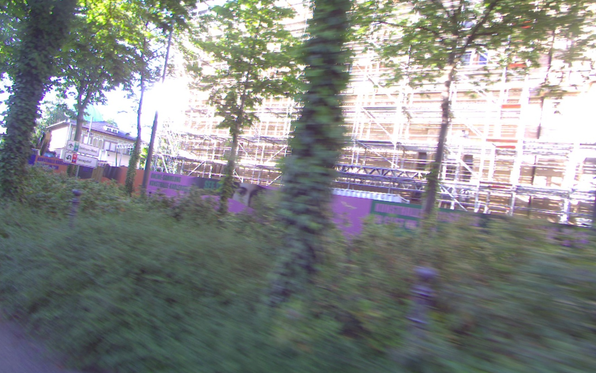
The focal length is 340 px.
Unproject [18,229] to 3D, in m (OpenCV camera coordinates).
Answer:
(-3.80, 0.57, 4.76)

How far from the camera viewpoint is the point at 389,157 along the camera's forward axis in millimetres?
22083

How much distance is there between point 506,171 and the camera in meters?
18.4

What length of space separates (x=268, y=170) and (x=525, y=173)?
16.6 metres

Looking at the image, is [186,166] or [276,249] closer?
[276,249]

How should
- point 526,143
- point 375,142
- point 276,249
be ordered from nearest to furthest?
point 276,249, point 526,143, point 375,142

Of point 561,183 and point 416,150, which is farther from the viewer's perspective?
point 416,150

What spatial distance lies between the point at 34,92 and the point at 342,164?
20.5 ft

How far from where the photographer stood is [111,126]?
7284cm

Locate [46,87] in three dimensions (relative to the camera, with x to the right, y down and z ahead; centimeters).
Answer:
(-458, -173, 646)

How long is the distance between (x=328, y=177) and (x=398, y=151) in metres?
17.9

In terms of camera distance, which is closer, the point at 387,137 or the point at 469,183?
the point at 469,183

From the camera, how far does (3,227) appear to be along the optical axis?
455cm

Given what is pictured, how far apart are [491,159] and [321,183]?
1951 centimetres

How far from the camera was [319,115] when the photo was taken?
112 inches

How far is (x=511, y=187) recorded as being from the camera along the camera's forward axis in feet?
52.7

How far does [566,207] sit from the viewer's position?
14.3m

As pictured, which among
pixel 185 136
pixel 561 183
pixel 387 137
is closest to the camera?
pixel 561 183

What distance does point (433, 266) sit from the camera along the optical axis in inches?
144

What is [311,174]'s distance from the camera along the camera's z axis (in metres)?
2.79

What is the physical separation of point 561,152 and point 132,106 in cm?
1988

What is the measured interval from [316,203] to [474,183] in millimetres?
16678

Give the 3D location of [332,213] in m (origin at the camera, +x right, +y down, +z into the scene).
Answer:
(0.30, 0.22, 2.84)
